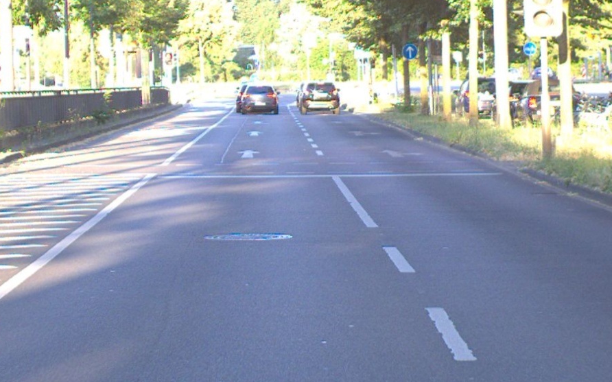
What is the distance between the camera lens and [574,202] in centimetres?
2817

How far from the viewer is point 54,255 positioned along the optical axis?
65.8 feet

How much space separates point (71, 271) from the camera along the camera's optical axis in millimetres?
18395

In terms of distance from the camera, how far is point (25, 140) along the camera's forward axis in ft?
160

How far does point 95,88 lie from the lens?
224 ft

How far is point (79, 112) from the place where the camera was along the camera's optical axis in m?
63.6

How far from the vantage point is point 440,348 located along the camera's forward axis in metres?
13.1

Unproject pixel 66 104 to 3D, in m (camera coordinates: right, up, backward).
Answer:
(-6.04, 2.16, -59.25)

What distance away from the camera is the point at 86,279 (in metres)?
17.7

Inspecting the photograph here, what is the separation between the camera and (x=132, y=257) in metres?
19.9
